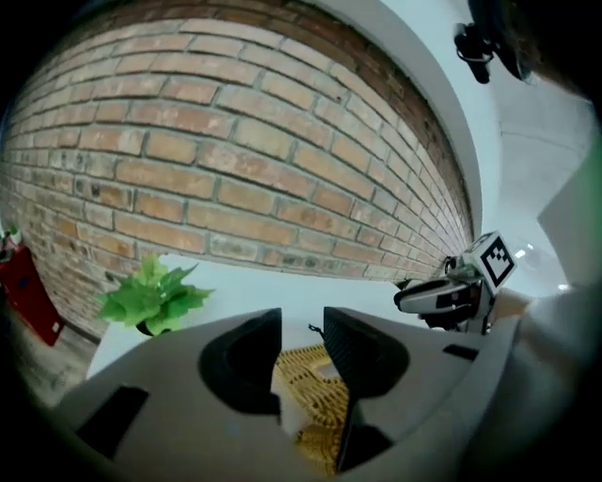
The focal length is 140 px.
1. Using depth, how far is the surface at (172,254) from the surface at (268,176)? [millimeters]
261
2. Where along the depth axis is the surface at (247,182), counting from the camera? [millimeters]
247
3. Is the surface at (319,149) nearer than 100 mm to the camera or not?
Nope
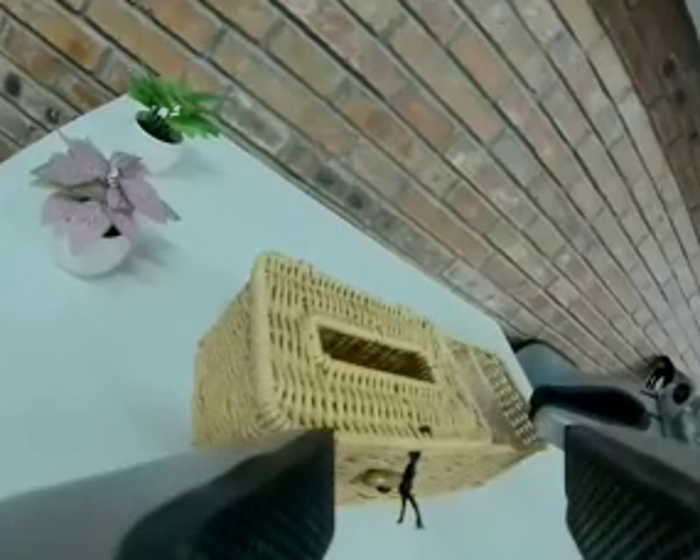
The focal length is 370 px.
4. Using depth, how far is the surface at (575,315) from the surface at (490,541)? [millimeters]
701
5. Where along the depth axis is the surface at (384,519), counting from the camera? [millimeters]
266
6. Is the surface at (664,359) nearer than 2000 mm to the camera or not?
Yep
